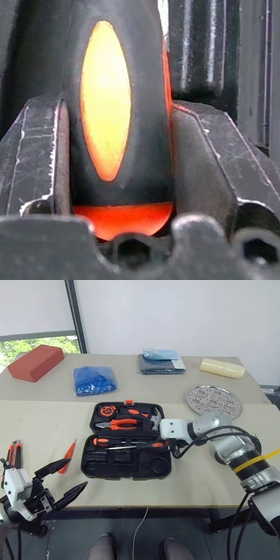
Is the camera more than 6 inches away from the orange-and-black screwdriver at pixel (111, 92)? (Y/N)
N
How much distance separates the camera from point (247, 62)?
Estimated at 4.8 inches.
Would point (238, 208) be more than 1.3 inches from the camera in this shot? (Y/N)
Y
Camera distance of point (157, 118)?
3.4 inches.
